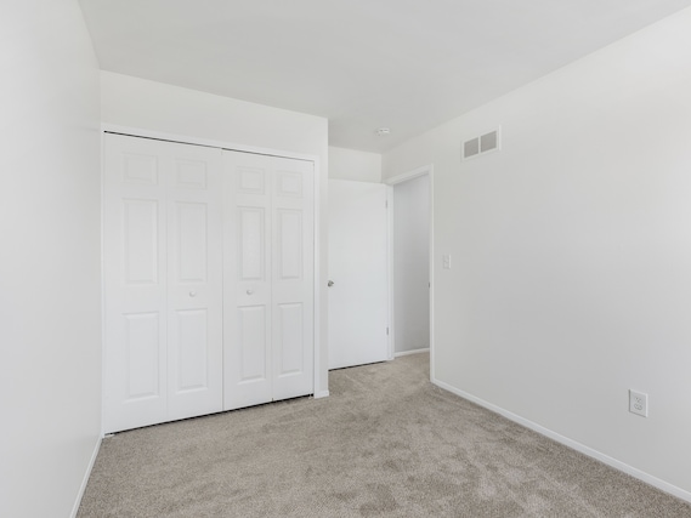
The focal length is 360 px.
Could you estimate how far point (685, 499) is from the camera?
172 centimetres

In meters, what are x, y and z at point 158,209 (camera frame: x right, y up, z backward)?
(-1.31, 0.35, -2.57)

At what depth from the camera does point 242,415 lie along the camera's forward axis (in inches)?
108

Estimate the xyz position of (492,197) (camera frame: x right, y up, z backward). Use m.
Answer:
(1.15, 0.48, -2.80)

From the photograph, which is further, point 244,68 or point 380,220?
point 380,220

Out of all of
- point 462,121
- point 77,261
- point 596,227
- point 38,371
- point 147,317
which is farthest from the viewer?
point 462,121

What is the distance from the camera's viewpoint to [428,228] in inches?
180

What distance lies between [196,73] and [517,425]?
3.29 m

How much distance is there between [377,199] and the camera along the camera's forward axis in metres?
4.08

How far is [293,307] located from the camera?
3.06 meters

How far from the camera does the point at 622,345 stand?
1.99 metres

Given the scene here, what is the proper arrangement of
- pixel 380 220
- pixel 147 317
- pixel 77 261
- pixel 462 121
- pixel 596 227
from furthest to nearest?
pixel 380 220
pixel 462 121
pixel 147 317
pixel 596 227
pixel 77 261

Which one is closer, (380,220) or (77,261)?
(77,261)

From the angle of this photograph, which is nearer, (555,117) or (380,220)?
(555,117)

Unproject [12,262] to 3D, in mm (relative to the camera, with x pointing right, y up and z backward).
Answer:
(-947, -11, -1050)

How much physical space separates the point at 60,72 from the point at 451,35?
6.15ft

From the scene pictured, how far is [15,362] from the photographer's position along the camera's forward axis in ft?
3.46

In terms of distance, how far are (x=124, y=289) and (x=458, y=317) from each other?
259cm

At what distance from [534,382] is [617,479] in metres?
0.68

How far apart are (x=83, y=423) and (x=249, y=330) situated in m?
1.20

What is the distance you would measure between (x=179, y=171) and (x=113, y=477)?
193cm

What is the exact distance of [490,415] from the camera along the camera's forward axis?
270 centimetres

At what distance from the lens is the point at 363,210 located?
400 cm
